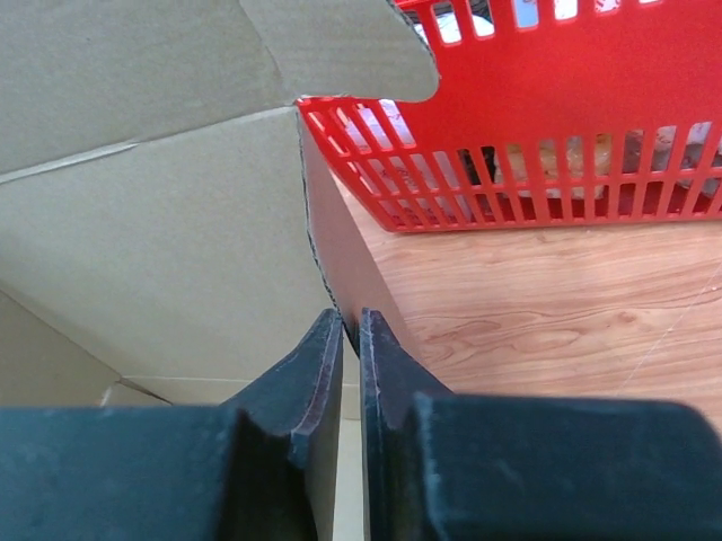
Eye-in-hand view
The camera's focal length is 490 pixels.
Determine whether the surface at (166, 129) is positioned farther from the camera than the surface at (86, 41). Answer yes or no. Answer: Yes.
Determine whether the surface at (190, 153) is positioned farther from the camera than the surface at (319, 77). Answer yes or no. Answer: Yes.
Determine whether the surface at (160, 342) is positioned farther from the camera than the surface at (375, 216). Answer yes or no. Answer: No.
How far does the surface at (217, 58) lie from the point of view of this shot? Answer: 5 inches.
How long would a straight line from the surface at (375, 216) to the surface at (160, 342) be? Answer: 7 inches.
How far do you reckon the surface at (217, 58) is from the surface at (319, 77)? Answer: 1 inch.
